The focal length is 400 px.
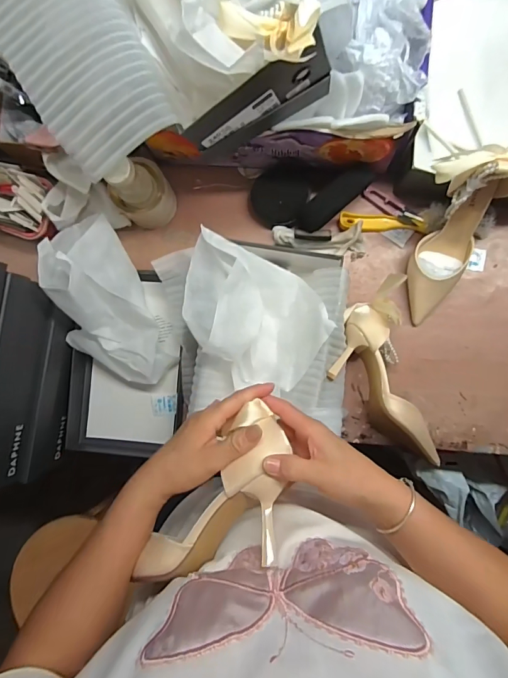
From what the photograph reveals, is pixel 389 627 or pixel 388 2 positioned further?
pixel 388 2

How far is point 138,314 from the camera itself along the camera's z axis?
0.616 metres

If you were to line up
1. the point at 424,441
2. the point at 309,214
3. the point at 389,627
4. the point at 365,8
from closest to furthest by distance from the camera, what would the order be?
the point at 389,627 → the point at 365,8 → the point at 424,441 → the point at 309,214

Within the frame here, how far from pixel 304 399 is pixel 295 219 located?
28.7 centimetres

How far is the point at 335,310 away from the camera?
55.7 cm

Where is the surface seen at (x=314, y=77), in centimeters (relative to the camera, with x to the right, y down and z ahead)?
(7.1, -30.4, 46.1)

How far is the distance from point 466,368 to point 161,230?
1.815ft

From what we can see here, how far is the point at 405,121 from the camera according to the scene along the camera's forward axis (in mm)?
510

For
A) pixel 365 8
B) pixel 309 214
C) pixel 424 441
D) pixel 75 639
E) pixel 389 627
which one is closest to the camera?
pixel 389 627

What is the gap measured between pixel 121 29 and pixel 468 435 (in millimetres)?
715

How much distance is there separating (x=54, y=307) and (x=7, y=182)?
0.703 ft

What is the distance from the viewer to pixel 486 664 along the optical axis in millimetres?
235

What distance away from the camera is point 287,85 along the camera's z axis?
1.488ft

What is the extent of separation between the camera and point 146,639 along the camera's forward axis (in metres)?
0.267

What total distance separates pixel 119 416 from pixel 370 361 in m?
0.447

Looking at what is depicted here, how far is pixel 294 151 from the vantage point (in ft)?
1.913

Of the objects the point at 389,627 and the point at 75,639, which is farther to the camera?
the point at 75,639

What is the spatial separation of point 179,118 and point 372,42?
0.824 ft

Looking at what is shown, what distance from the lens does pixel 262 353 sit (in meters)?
0.622

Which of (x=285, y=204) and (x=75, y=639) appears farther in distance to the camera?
(x=285, y=204)

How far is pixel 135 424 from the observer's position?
728 millimetres

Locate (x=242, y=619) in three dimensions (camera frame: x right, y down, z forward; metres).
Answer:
(-0.008, 0.191, 0.270)

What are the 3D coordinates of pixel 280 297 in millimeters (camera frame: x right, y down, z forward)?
(41, -65, 622)
